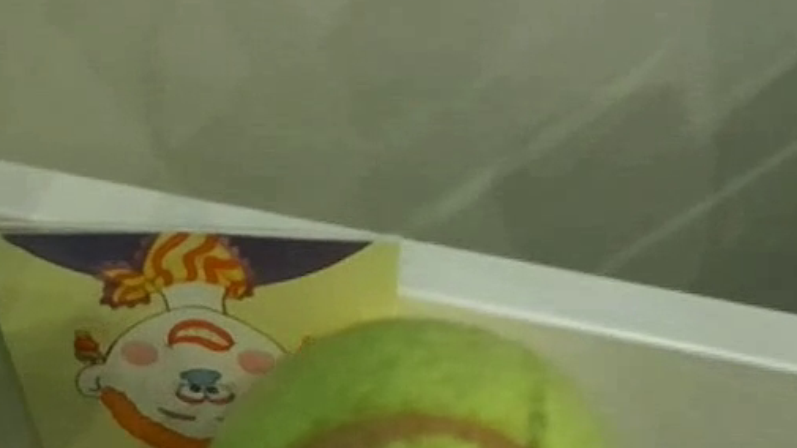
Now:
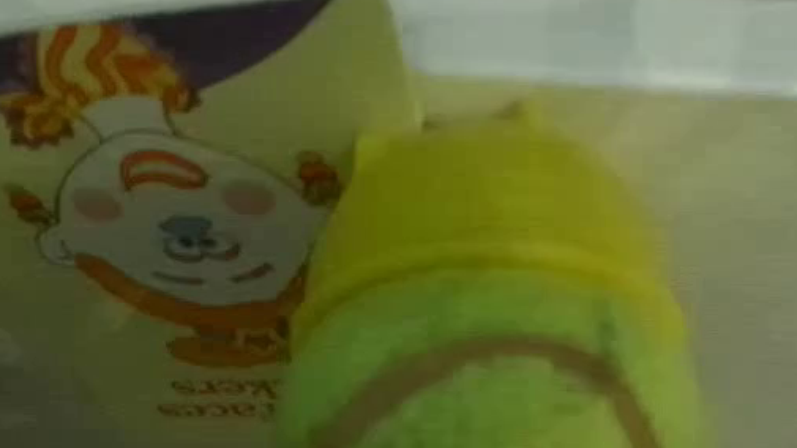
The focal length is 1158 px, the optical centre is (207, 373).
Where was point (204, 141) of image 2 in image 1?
[242, 320]
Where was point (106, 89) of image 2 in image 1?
[189, 276]
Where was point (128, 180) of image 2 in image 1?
[173, 339]
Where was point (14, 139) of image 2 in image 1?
[103, 300]
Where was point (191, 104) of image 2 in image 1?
[245, 295]
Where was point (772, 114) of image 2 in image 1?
[602, 347]
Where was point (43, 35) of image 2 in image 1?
[162, 236]
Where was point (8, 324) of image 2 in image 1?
[14, 439]
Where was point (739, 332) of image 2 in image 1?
out of view
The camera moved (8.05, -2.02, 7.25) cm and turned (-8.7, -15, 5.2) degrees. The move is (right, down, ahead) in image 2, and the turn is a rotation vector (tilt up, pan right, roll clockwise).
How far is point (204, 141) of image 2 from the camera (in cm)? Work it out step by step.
Same point in image 1: (242, 320)
Lens distortion: small
With the camera's turn undone = (242, 320) rotated by (8.7, 15, -5.2) degrees = (545, 117)
Parallax in x = 545 - 204 = 341 px
Pixels from centre = 545 - 207 = 338 px
Depth = (focal length * move right - pixels from centre * move ahead) / parallax = (1158 * 8.05 - 338 * 7.25) / 341 = (9321.9 - 2450.5) / 341 = 6871.4 / 341 = 20.2 cm
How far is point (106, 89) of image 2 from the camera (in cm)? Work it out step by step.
Same point in image 1: (189, 276)
Lens distortion: small
With the camera's turn undone = (189, 276) rotated by (8.7, 15, -5.2) degrees = (484, 77)
Parallax in x = 484 - 106 = 378 px
Pixels from centre = 484 - 207 = 277 px
Depth = (focal length * move right - pixels from centre * move ahead) / parallax = (1158 * 8.05 - 277 * 7.25) / 378 = (9321.9 - 2008.25) / 378 = 7313.65 / 378 = 19.3 cm
